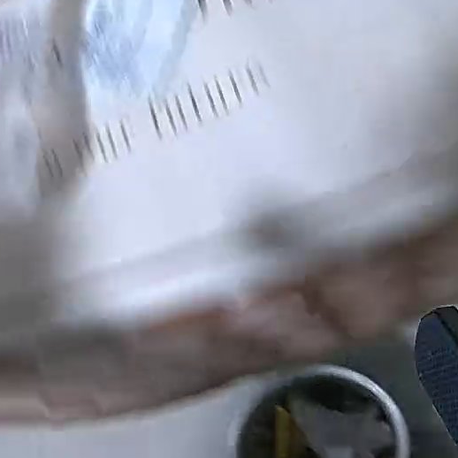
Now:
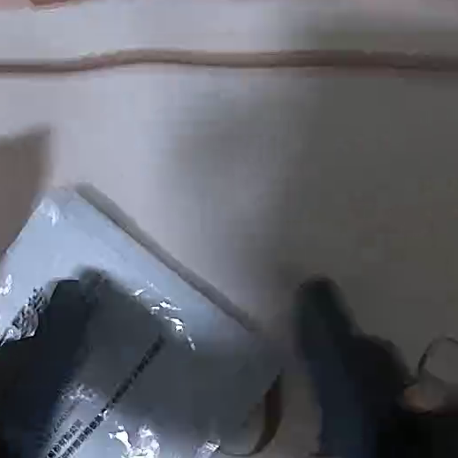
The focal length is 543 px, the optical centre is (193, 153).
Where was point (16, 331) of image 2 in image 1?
[96, 25]
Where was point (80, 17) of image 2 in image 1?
out of view
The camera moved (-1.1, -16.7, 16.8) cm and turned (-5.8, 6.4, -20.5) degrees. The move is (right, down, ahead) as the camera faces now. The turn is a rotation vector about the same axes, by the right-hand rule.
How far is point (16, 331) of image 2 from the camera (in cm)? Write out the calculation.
Same point in image 1: (96, 25)
Lens distortion: too large to triangulate
Depth by eye ≈ 12.1 cm
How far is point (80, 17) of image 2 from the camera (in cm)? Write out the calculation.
Same point in image 1: out of view, so can't triangulate
Depth by eye ≈ 14.8 cm
